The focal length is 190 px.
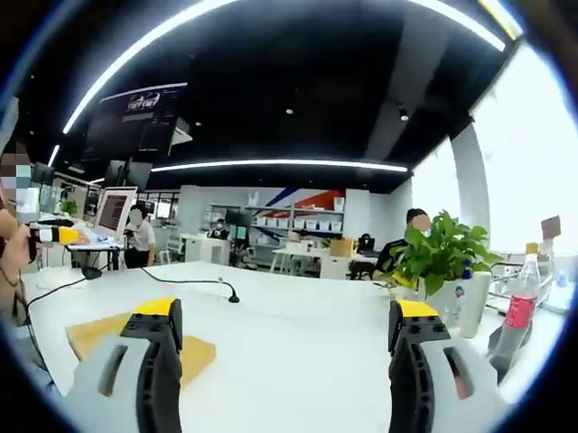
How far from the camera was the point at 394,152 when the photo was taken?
128.85 inches

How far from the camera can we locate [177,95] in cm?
59.4

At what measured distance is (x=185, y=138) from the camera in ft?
9.359

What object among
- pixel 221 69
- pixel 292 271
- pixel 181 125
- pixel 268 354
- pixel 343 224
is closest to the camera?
pixel 268 354

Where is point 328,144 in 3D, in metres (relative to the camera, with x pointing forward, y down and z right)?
(3.450, -1.382, 0.805)

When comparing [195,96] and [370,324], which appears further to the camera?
[195,96]

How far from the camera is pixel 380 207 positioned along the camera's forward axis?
4.977m

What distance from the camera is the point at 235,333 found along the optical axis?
0.364 m

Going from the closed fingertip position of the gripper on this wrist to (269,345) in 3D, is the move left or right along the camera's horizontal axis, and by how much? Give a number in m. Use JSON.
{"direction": "left", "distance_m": 0.047}

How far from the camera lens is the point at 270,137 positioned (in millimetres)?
3401

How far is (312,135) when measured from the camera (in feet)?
10.592

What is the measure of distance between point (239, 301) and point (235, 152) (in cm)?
398.1

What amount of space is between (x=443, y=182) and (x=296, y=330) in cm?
334.8

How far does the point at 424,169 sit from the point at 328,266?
2.758m

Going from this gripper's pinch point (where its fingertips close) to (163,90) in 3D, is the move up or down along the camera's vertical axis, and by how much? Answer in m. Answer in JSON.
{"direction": "up", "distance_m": 0.615}

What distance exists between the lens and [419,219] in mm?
1179

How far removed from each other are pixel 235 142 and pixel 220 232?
2.162 meters

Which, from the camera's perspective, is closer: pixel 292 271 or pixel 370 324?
pixel 370 324

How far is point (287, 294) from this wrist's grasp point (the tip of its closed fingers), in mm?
663

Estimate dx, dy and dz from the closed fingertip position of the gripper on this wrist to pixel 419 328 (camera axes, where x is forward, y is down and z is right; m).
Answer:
(-0.069, -0.005, 0.048)

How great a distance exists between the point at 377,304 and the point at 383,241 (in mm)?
4748

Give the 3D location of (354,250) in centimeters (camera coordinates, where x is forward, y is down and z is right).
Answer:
(334.7, 63.4, 125.8)

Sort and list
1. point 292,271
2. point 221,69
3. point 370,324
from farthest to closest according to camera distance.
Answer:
point 292,271
point 221,69
point 370,324

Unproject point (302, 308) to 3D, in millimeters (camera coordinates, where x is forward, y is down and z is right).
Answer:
(574, 305, 51)

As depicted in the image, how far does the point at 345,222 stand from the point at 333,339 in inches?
191.62

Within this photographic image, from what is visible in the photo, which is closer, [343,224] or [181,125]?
[181,125]

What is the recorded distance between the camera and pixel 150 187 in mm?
4904
